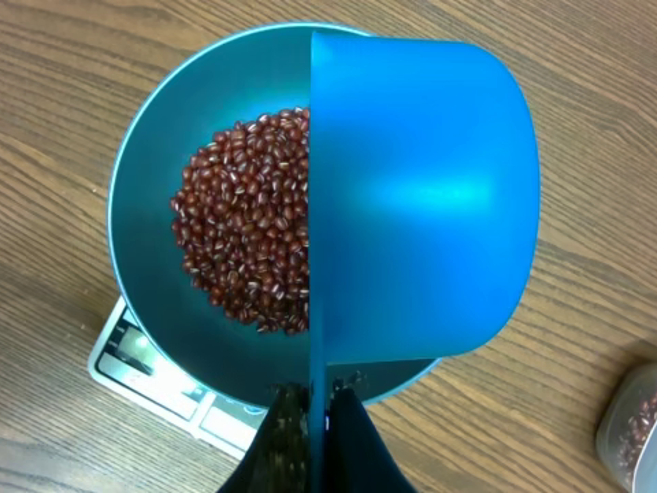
Q1. Estimate depth: the bowl at pixel x=148, y=206.
A1. 20.6 cm

Q2. How far does the camera sit from pixel x=284, y=453?
A2. 6.3 cm

Q3. Quick one: depth of pixel x=637, y=452?
A3. 24.6 cm

